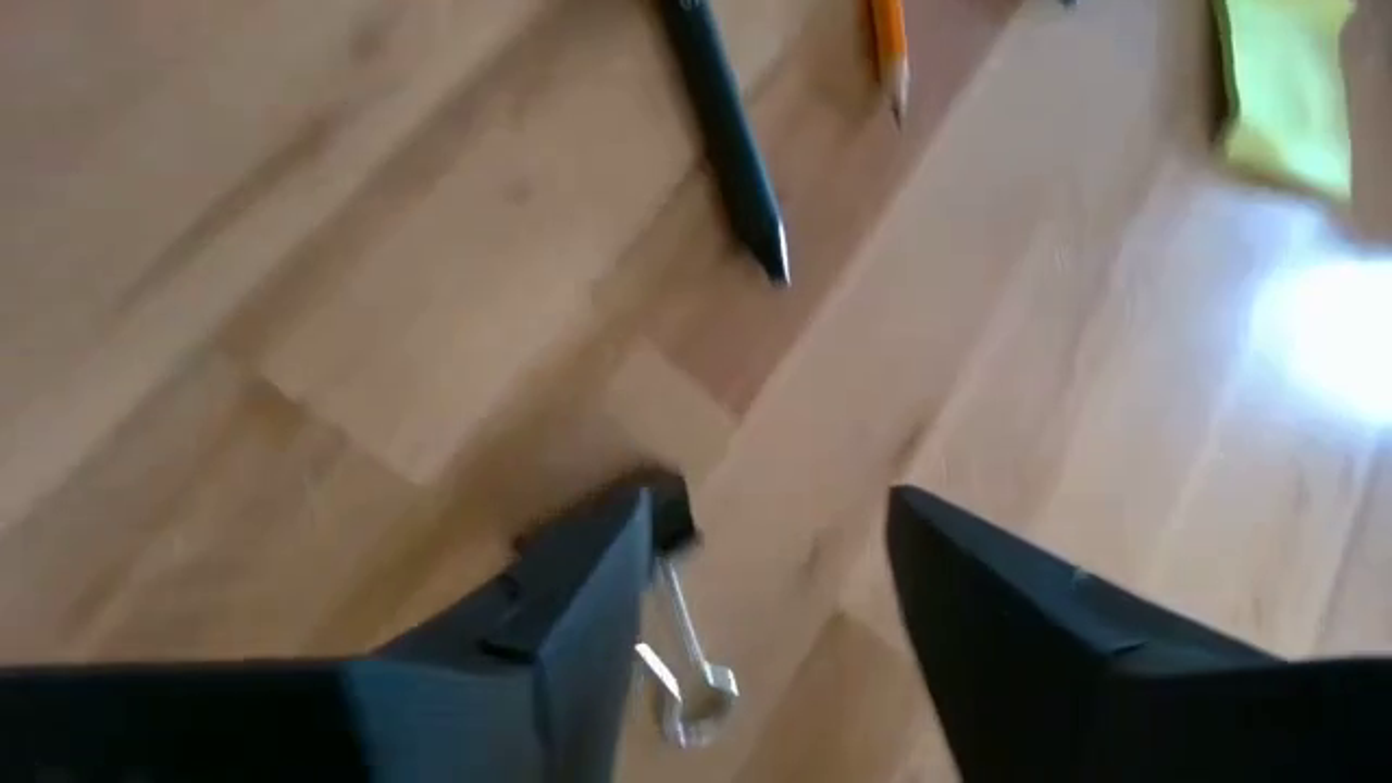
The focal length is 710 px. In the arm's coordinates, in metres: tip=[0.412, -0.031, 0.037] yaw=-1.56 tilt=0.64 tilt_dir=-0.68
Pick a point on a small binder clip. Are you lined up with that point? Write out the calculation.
Small binder clip: at (668, 523)
Where the gripper would land if it went straight down: (671, 502)
Error right in the image: about 0.000 m
Error up in the image: about -0.004 m
Image right, in the arm's axes = (cos(yaw), sin(yaw)) = (cos(-1.56), sin(-1.56)) = (0.011, -1.000)
Image up, in the arm's axes = (-sin(yaw), cos(yaw)) = (1.000, 0.011)
Move = error right * image right + error up * image up = 0.000 * (0.011, -1.000) + (-0.004) * (1.000, 0.011) = (-0.004, 0.000) m
Goal = tip + move = (0.412, -0.031) + (-0.004, 0.000) = (0.408, -0.031) m
Distance to move = sqrt((-0.004)^2 + 0.000^2) = 0.004 m
Lined up (within 0.02 m)? 0.004 < 0.02, so yes
